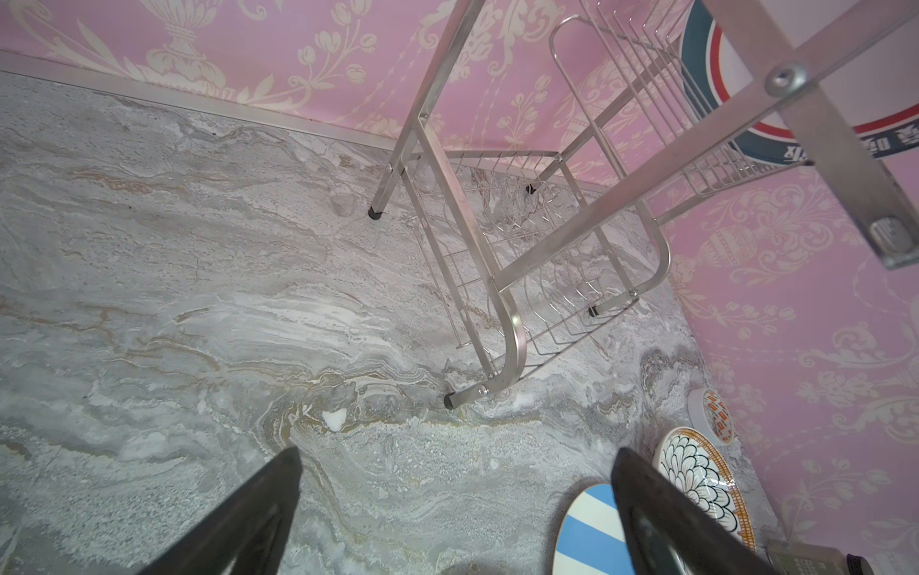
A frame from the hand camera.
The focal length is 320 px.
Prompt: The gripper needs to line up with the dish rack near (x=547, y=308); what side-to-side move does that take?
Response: 14.5 centimetres to the right

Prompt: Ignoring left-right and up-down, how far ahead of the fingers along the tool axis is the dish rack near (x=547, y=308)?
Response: 36.2 centimetres

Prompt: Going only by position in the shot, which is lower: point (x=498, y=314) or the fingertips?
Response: the fingertips

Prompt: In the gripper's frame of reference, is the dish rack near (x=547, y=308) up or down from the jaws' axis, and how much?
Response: 16.8 centimetres down

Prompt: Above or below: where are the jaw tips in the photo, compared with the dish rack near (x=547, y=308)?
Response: below

